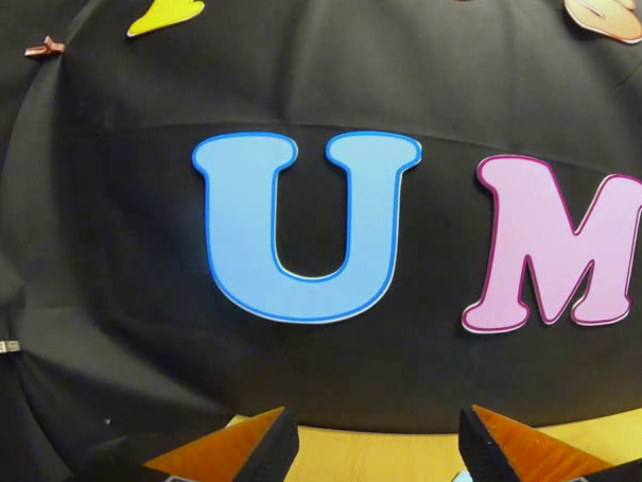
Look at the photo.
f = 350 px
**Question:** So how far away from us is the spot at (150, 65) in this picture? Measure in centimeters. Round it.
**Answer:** About 49 centimeters

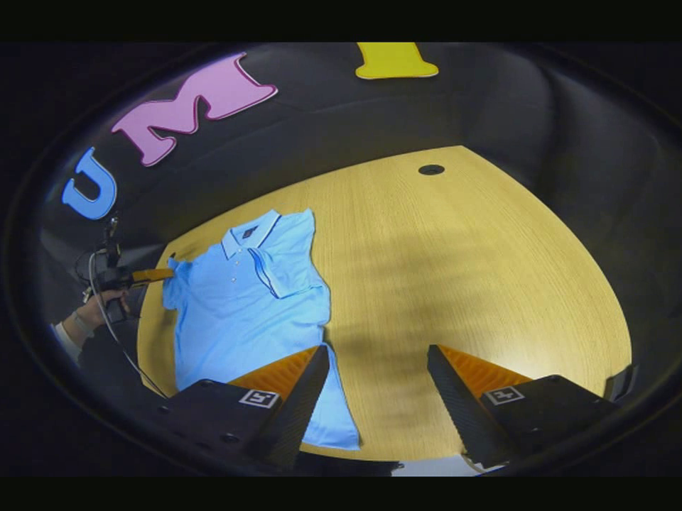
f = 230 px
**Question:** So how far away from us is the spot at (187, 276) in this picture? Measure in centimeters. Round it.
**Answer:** About 49 centimeters

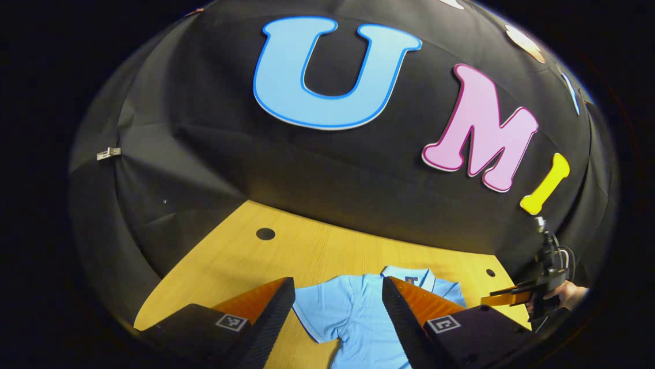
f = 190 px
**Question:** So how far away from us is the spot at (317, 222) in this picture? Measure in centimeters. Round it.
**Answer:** About 58 centimeters

